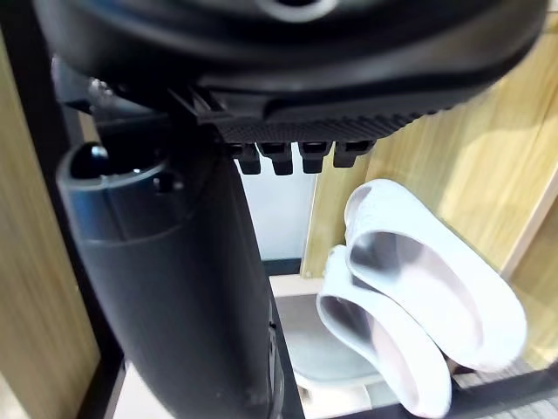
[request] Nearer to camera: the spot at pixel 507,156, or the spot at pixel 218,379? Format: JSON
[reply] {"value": "spot at pixel 218,379"}
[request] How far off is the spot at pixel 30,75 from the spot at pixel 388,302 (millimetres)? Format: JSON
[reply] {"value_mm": 325}
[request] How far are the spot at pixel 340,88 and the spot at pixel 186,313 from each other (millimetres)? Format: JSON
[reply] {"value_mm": 53}
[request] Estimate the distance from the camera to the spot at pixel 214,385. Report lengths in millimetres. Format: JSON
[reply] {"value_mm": 62}
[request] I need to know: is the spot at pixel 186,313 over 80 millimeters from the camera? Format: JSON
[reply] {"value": false}
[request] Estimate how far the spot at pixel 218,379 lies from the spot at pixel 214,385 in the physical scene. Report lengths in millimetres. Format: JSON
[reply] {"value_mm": 2}
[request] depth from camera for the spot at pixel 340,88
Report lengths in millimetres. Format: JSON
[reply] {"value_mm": 46}
